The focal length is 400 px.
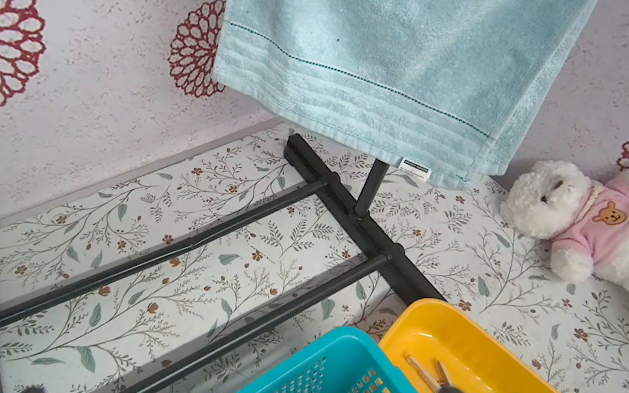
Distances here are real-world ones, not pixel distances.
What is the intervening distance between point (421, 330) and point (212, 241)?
31.8 centimetres

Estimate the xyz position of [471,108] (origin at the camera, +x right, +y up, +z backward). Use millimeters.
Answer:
(146, 81, -415)

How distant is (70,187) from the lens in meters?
0.60

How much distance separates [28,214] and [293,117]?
1.441 ft

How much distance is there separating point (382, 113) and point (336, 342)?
0.24 m

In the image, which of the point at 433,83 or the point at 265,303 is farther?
the point at 265,303

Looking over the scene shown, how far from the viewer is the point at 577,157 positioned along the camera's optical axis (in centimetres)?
77.1

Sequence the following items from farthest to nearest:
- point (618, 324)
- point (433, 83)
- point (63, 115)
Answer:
1. point (618, 324)
2. point (63, 115)
3. point (433, 83)

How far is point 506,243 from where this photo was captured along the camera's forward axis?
2.419 ft

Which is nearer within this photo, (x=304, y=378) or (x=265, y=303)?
(x=304, y=378)

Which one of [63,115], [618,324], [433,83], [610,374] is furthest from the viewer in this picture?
[618,324]

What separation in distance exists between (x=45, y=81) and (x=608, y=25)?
843mm

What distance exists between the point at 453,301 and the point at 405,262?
93mm

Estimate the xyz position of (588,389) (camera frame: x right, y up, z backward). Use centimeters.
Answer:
(35.2, -23.5, -60.6)

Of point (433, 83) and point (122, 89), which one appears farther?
point (122, 89)

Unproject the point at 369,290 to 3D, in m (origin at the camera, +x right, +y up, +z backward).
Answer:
(0.074, -0.129, -0.619)

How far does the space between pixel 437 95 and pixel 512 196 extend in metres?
0.41

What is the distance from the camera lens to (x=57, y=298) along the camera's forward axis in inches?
19.17

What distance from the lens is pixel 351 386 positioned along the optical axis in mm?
479

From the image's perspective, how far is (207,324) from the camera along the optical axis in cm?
52.9

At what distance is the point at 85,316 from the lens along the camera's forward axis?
492 mm

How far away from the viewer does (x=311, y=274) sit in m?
0.61

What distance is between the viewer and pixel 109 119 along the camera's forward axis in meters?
0.61
